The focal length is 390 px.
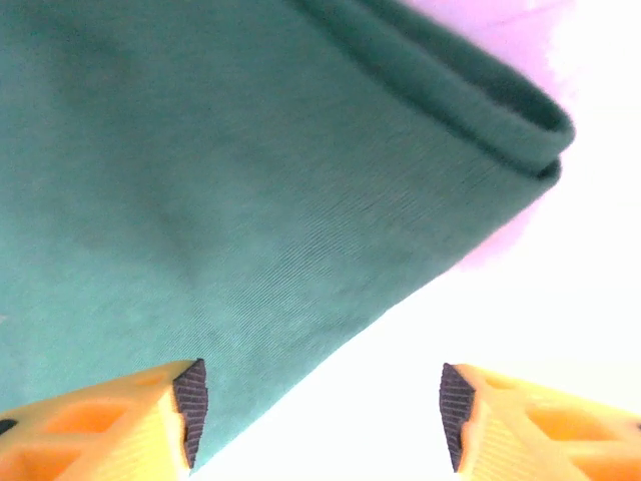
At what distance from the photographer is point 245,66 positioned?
71 mm

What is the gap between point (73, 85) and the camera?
77mm

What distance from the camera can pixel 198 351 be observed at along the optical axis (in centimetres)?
13.2

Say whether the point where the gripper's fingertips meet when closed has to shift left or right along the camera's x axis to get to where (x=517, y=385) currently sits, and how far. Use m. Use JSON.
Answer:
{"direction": "right", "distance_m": 0.038}

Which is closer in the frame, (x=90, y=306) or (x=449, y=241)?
(x=449, y=241)

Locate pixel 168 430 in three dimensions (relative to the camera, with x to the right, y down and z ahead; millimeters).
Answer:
(-28, 35, 72)

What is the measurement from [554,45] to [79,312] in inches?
5.68

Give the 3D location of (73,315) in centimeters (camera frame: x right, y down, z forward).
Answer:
(-8.1, 2.5, 13.0)

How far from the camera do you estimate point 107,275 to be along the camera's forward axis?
0.113m

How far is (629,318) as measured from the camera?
0.099 m

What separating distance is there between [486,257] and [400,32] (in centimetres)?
5.5

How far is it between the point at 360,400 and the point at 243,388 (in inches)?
1.70

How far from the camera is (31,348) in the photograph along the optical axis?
148 millimetres

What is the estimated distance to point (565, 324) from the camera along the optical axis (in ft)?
0.340

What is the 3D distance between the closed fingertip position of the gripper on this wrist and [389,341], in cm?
3.2

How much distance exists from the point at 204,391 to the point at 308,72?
74mm

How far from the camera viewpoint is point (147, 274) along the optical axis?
111 millimetres

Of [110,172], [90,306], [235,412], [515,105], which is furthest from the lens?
[235,412]

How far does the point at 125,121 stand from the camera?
8.1 cm

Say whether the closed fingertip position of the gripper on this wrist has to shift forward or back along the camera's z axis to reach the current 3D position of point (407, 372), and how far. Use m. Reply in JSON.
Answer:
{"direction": "forward", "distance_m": 0.036}

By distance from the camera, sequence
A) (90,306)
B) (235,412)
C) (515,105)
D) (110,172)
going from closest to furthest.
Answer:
1. (515,105)
2. (110,172)
3. (90,306)
4. (235,412)

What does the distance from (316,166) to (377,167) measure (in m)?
0.012

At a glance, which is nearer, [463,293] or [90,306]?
[463,293]

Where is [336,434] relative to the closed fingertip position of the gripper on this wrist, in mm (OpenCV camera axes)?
(6, 51, 76)

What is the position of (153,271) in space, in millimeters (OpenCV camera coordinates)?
(-46, 9, 110)

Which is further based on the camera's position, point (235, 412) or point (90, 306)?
point (235, 412)

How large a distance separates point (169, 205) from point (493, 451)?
0.275ft
